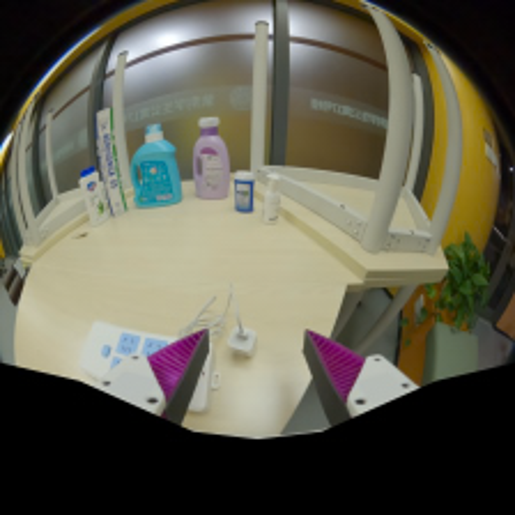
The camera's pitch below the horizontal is 39°.
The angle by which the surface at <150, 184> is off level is 89°.
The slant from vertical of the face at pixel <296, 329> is 90°.
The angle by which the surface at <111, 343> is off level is 1°.
